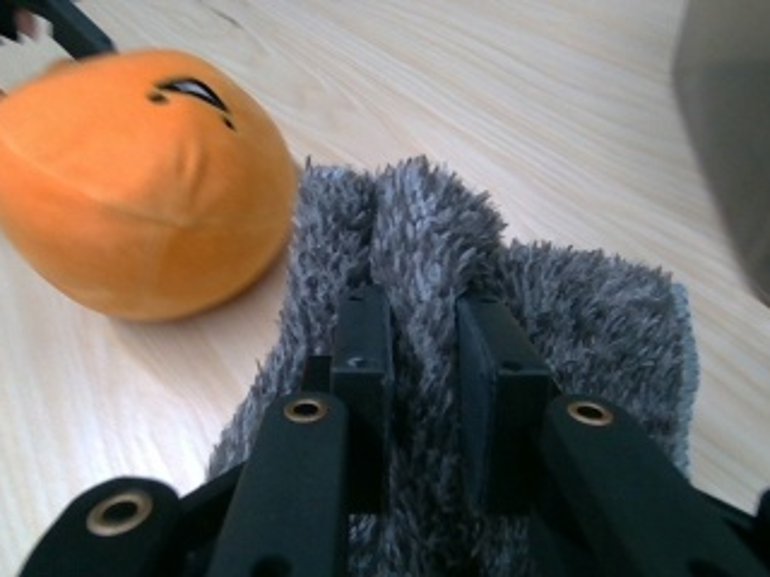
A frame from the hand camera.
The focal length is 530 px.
Query: Looking at the picture, what's the actual width of the orange plush toy (mm)? Format: JSON
Result: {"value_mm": 107}
Query: How far is the orange plush toy at <140, 174> to the grey furry cloth at <398, 232> (mm)? Format: JSON
Result: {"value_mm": 121}
Query: distance camera the grey furry cloth at <398, 232>
Answer in mm. Format: JSON
Result: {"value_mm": 94}
